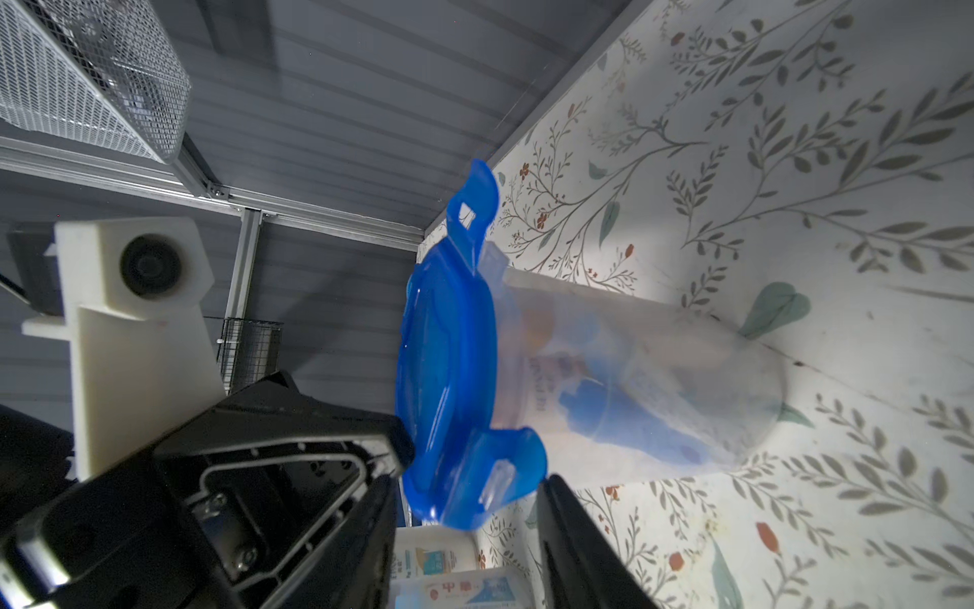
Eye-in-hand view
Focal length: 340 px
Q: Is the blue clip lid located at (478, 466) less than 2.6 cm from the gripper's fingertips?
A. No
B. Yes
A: B
